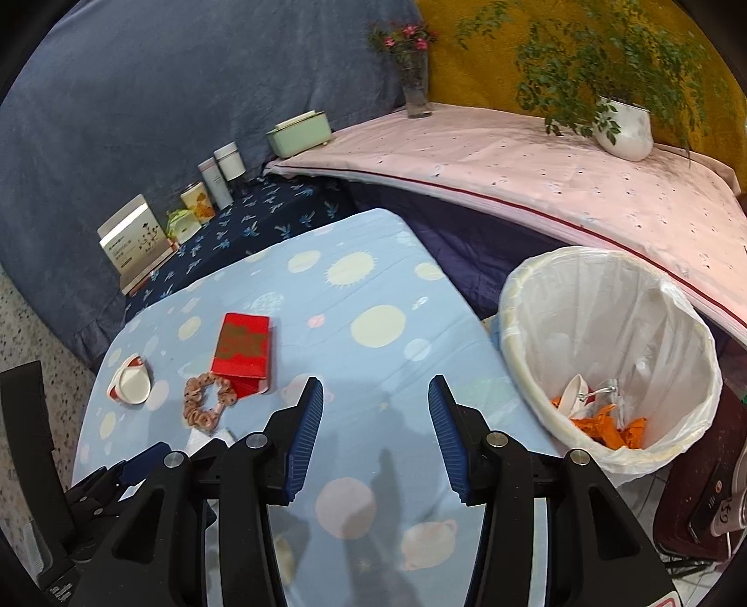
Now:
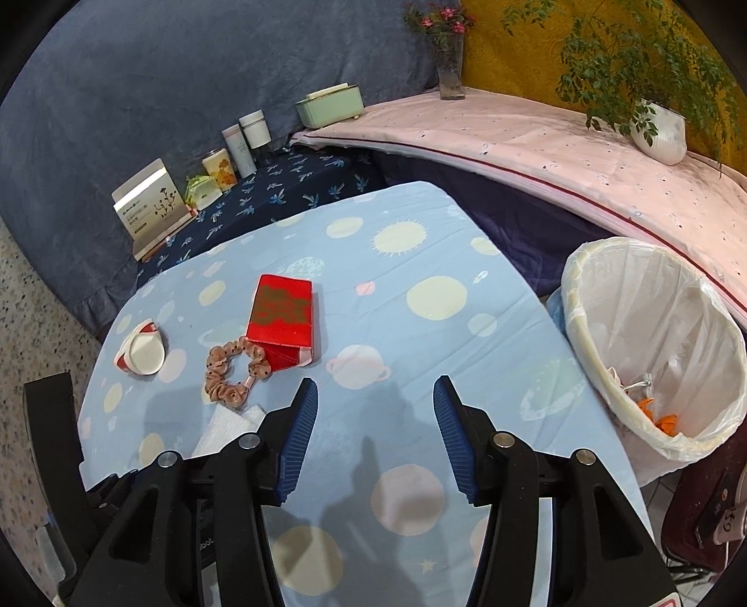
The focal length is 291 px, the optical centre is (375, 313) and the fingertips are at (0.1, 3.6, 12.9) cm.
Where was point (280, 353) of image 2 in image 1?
[241, 383]
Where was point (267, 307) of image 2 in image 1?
[230, 342]
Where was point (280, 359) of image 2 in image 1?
[243, 388]
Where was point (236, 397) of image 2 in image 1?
[209, 421]
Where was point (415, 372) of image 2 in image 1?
[355, 396]
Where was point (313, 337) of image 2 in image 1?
[268, 368]
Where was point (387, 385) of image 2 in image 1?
[330, 408]
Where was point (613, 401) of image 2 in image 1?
[544, 417]
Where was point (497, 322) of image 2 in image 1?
[431, 346]
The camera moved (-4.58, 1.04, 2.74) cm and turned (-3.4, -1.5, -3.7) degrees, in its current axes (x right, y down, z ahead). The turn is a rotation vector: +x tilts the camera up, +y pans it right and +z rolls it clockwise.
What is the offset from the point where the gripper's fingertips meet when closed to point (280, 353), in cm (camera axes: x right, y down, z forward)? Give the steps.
Match in image 1: (241, 383)
Lens distortion: too large to triangulate
Estimated depth: about 22.9 cm
Right of the camera: about -7.8 cm
Down from the camera: about 3.3 cm
Offset = (right, down, depth) - fingertips = (-7.8, 3.3, 22.9) - (0.1, 3.6, 12.9) = (-7.9, -0.3, 10.0) cm
Would closing now pinch that exact spot? no
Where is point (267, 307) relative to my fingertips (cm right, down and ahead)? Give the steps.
Match in image 1: (230, 342)
Lens distortion: too large to triangulate
Estimated depth: about 24.3 cm
Right of the camera: about -9.5 cm
Down from the camera: about -0.6 cm
Offset = (right, down, depth) - fingertips = (-9.5, -0.6, 24.3) - (0.1, 3.6, 12.9) = (-9.6, -4.2, 11.4) cm
Would closing now pinch that exact spot? no
